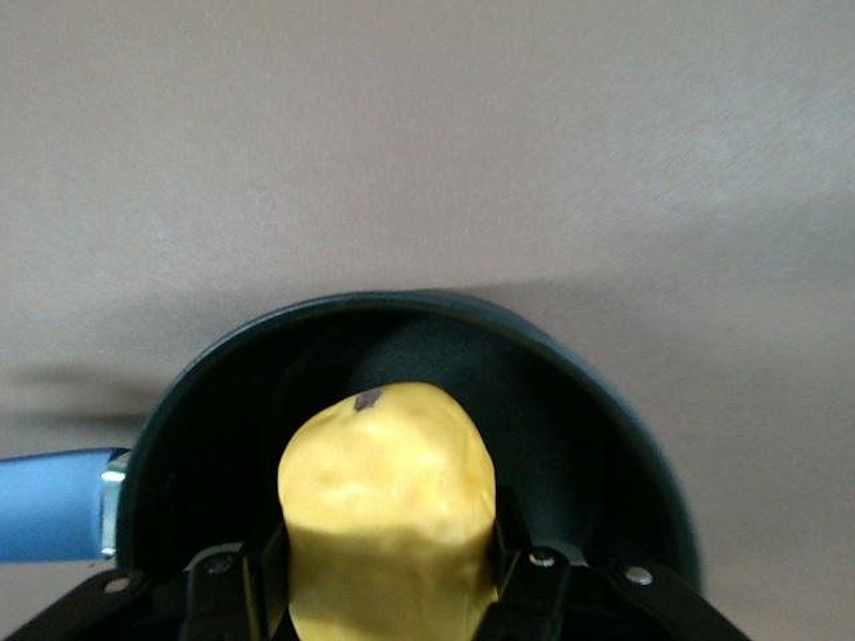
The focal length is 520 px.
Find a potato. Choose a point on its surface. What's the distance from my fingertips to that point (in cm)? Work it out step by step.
Where the fingertips would meet: pixel (396, 510), depth ≈ 16.4 cm
Potato: pixel (385, 514), depth ≈ 12.4 cm
Ahead = object depth - fingertip depth = 12.4 - 16.4 = -4.0 cm
Right of the fingertips ≈ 0.0 cm
Down from the fingertips ≈ -1.4 cm
Total distance = sqrt(ahead^2 + right^2 + down^2) = sqrt((-4.0)^2 + 0.0^2 + (-1.4)^2) = 4.2 cm
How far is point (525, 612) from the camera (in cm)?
9.0
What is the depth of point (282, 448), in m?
0.22
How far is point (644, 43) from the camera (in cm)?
19.3
